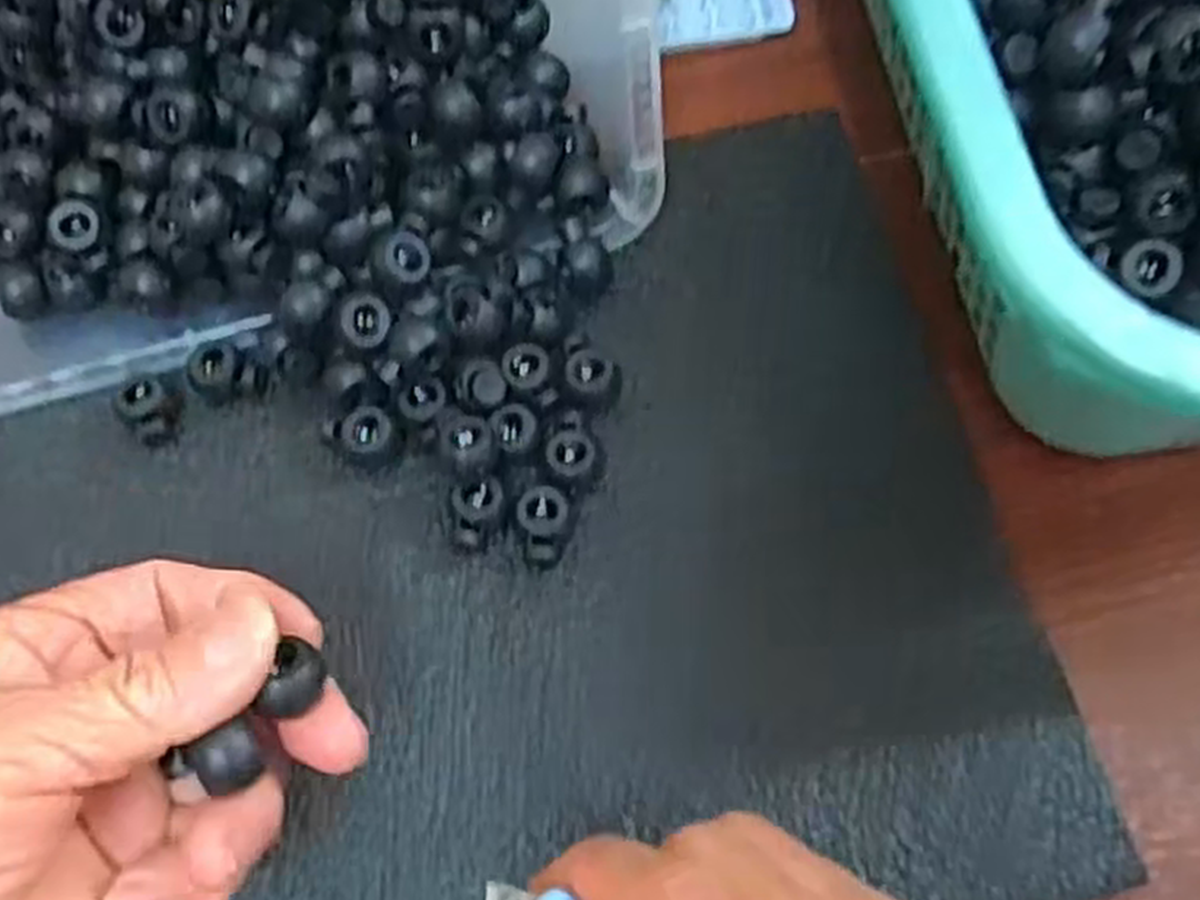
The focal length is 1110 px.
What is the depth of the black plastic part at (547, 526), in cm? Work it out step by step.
Edges: (543, 484), (543, 568)
Actual size ≈ 2.3 cm
Size in the image = 568 - 484 = 84 px
Distance from the camera = focal length × actual size / size in the image = 1110 × 2.3 / 84 = 30.4 cm
